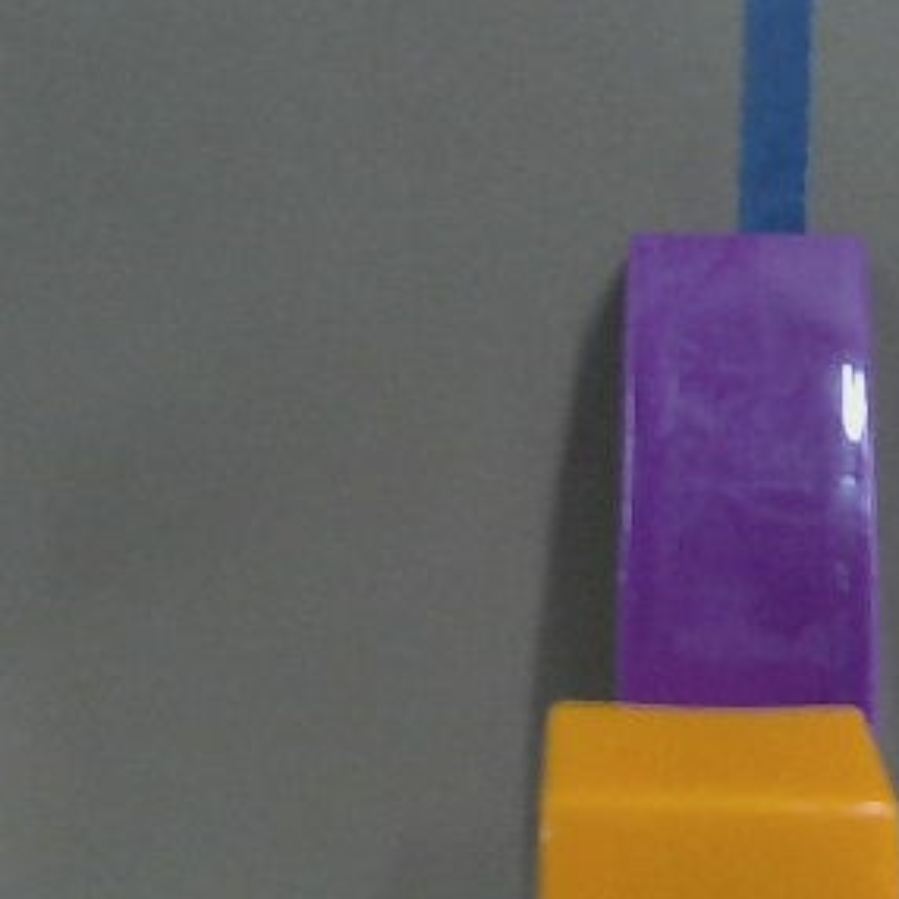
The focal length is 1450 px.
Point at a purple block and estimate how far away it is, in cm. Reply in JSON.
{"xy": [749, 507], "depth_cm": 17.2}
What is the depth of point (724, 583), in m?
0.17
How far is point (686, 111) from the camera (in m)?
0.21
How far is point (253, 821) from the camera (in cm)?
21.0
